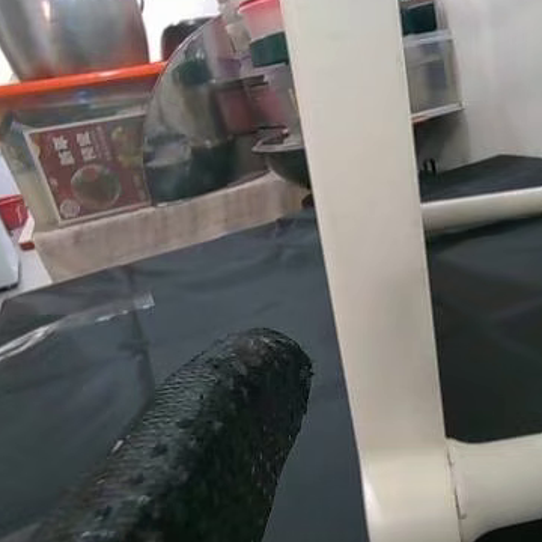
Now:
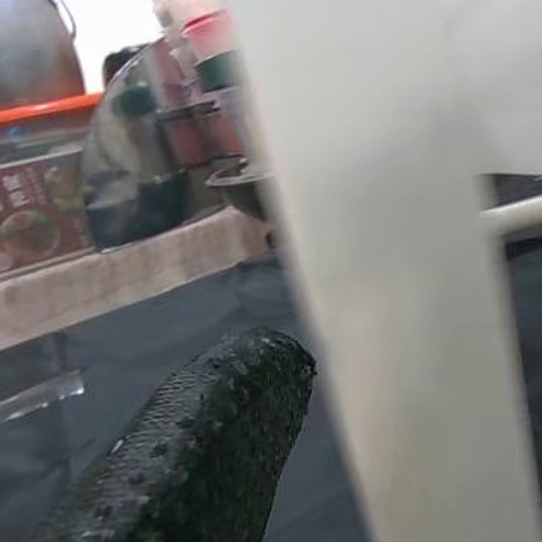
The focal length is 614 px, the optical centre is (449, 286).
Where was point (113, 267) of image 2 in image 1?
[165, 220]
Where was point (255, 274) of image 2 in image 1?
[290, 229]
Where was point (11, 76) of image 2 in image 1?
[87, 44]
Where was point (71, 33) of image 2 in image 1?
[140, 7]
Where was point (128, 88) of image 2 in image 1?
[187, 59]
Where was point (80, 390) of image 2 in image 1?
[151, 304]
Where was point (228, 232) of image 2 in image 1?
[268, 195]
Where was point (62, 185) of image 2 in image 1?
[126, 144]
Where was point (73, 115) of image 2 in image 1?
[138, 81]
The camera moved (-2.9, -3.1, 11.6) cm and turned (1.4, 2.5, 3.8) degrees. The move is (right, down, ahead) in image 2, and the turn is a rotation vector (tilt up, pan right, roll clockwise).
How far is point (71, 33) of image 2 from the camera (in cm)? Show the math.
Match in image 1: (140, 7)
Lens distortion: small
Corrected for the turn = (140, 7) rotated by (-1.4, -2.5, -3.8) degrees = (91, 41)
Disparity in x = 91 − 71 = 20 px
Pixels from centre = 91 − 449 = -358 px
Depth = (focal length × move right − pixels from centre × move ahead) / disparity = (614 × (-2.9) − (-358) × 11.6) / 20 = (-1780.6 − (-4152.8)) / 20 = 2372.2 / 20 = 118.6 cm
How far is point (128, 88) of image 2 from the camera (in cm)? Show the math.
Match in image 1: (187, 59)
Lens distortion: small
Corrected for the turn = (187, 59) rotated by (-1.4, -2.5, -3.8) degrees = (143, 90)
Disparity in x = 143 − 128 = 15 px
Pixels from centre = 143 − 449 = -306 px
Depth = (focal length × move right − pixels from centre × move ahead) / disparity = (614 × (-2.9) − (-306) × 11.6) / 15 = (-1780.6 − (-3549.6)) / 15 = 1769 / 15 = 117.9 cm
